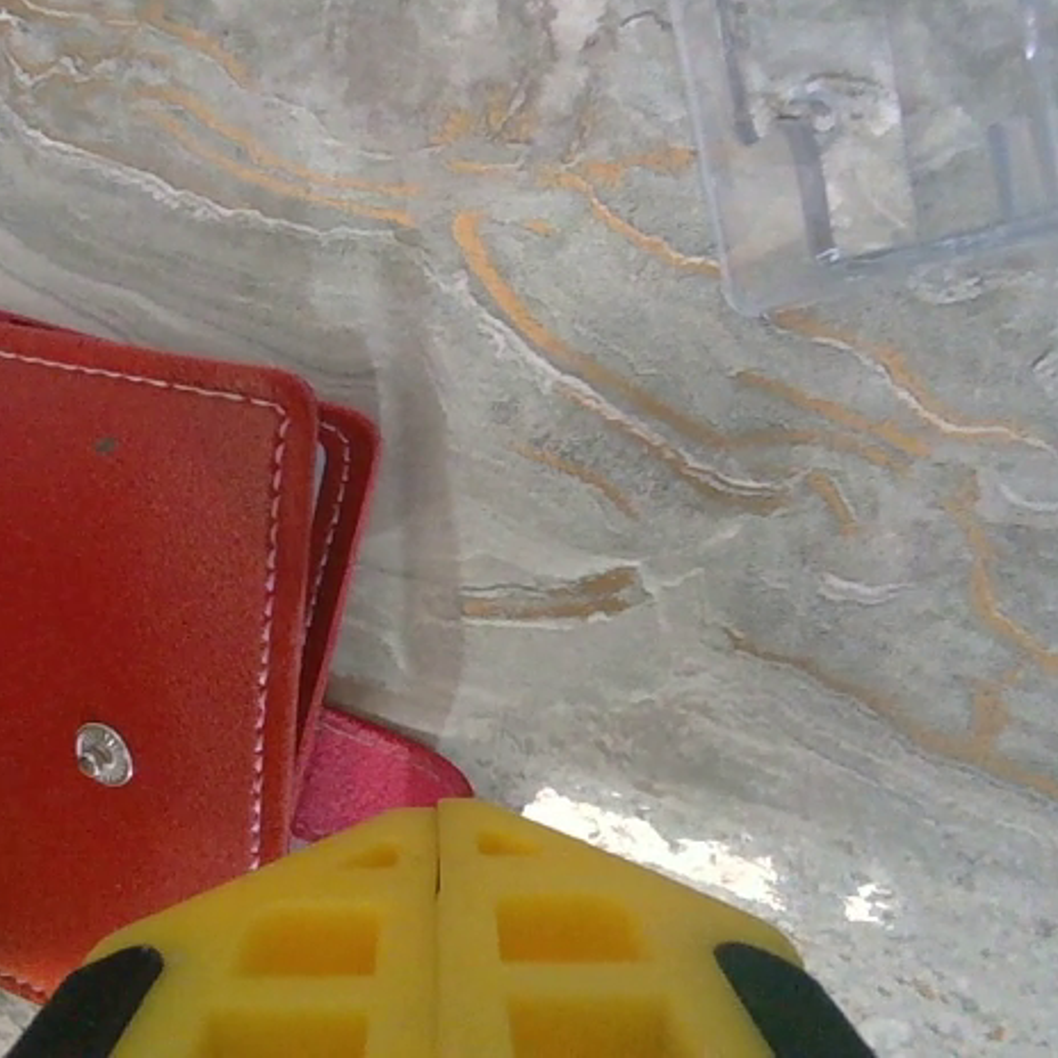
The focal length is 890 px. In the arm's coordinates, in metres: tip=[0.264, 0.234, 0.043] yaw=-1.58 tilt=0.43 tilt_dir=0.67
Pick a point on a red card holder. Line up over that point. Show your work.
Red card holder: at (60, 671)
Spot straight below the gripper: (495, 748)
Error right in the picture ≈ -0.049 m
Error up in the picture ≈ 0.015 m
Picture right, in the arm's axes = (cos(yaw), sin(yaw)) = (cos(-1.58), sin(-1.58)) = (-0.009, -1.000)
Picture up, in the arm's axes = (-sin(yaw), cos(yaw)) = (1.000, -0.009)
Move = error right · picture right + error up · picture up = -0.049 · (-0.009, -1.000) + 0.015 · (1.000, -0.009) = (0.015, 0.049) m
Target = tip + move = (0.264, 0.234) + (0.015, 0.049) = (0.279, 0.283) m
Length of the move = √(0.015² + 0.049²) = 0.051 m
Lined up before the move (within 0.02 m)? 0.051 ≥ 0.02, so no
